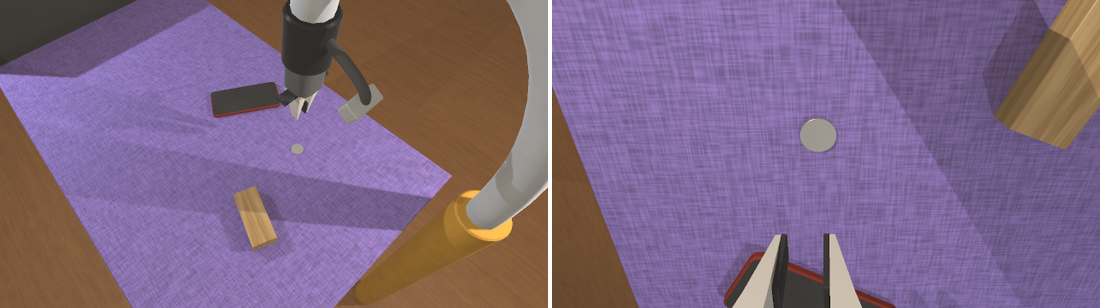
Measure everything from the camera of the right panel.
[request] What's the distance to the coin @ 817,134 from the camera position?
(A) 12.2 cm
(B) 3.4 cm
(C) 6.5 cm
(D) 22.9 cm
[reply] D
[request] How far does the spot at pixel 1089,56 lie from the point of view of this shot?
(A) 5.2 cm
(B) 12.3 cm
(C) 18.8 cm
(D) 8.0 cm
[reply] C
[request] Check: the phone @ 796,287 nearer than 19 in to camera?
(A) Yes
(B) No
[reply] A
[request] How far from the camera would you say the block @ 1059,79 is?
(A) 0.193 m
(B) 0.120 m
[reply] A
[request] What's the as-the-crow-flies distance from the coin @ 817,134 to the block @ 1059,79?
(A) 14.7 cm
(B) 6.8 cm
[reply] A
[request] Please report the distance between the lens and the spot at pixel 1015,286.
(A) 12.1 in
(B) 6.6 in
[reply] A
